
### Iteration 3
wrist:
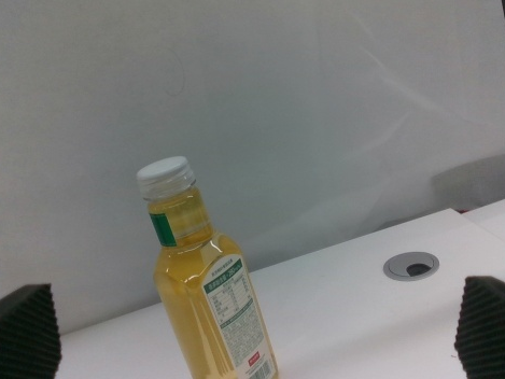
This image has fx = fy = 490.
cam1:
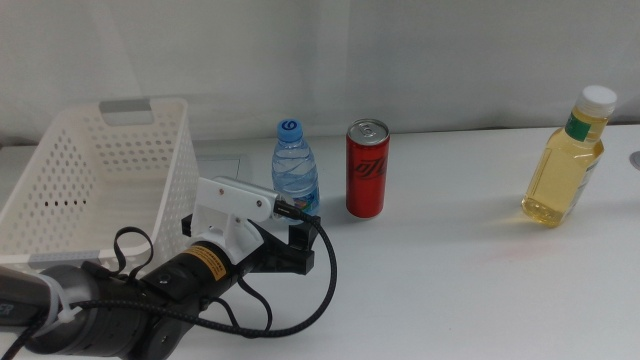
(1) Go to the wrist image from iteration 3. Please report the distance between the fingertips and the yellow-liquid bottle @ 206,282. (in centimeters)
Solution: 23.0

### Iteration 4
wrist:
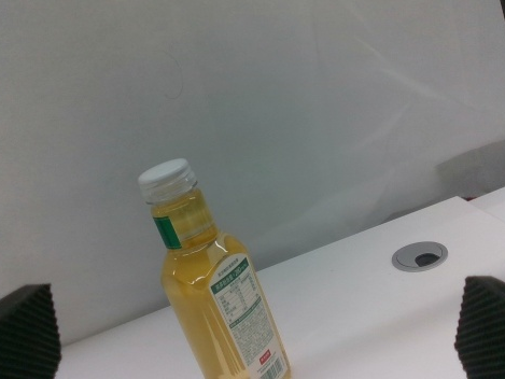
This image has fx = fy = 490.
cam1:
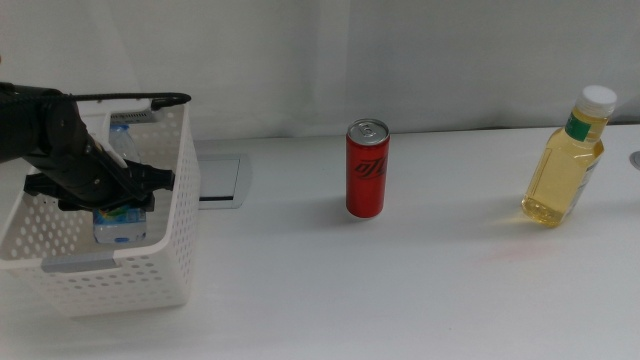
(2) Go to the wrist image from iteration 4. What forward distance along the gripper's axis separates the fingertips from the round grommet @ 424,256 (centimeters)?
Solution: 35.1

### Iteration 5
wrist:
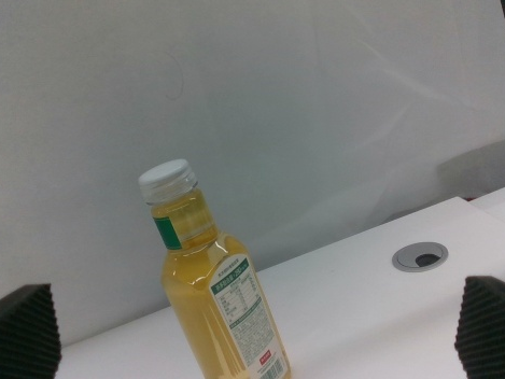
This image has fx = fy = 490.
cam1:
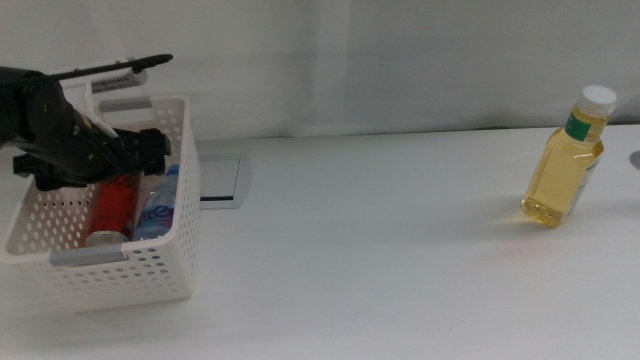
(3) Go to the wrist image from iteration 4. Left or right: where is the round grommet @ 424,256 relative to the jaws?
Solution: right
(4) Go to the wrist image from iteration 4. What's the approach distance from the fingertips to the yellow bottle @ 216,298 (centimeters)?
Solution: 19.8
